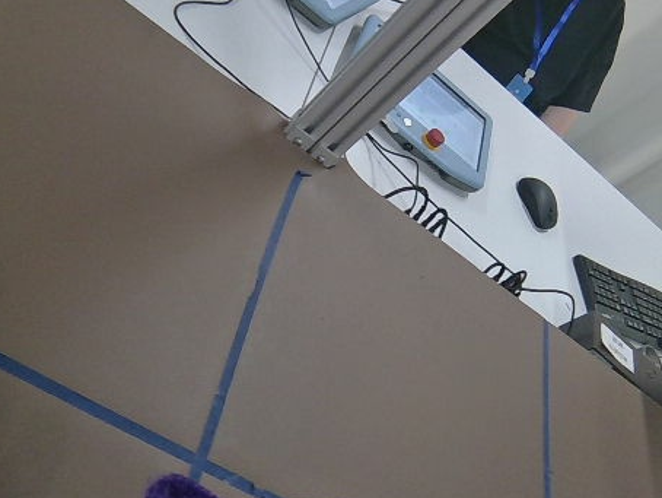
the surface at column 563, row 329 camera range: 1104 mm.
z offset the surface at column 583, row 341 from the surface at column 102, row 322: 545 mm.
dist the surface at column 458, row 405 to the surface at column 102, row 322: 387 mm.
measured depth of the surface at column 400, row 311: 733 mm.
straight-line distance the surface at column 400, row 311 to the surface at column 104, row 322: 330 mm.
estimated 3D distance, the surface at column 41, row 288 to the surface at column 583, row 341: 837 mm.
closer one (the surface at column 41, row 288, the surface at column 458, row 405): The surface at column 41, row 288.
the surface at column 104, row 322 camera depth: 514 mm.
